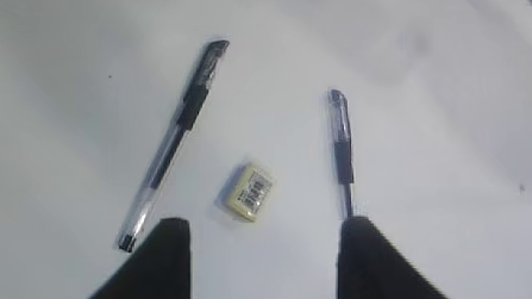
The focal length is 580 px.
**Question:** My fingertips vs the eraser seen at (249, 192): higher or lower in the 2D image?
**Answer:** Lower

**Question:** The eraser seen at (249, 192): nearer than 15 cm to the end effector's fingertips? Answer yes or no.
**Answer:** No

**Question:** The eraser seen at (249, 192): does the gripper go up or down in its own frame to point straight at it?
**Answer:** Down

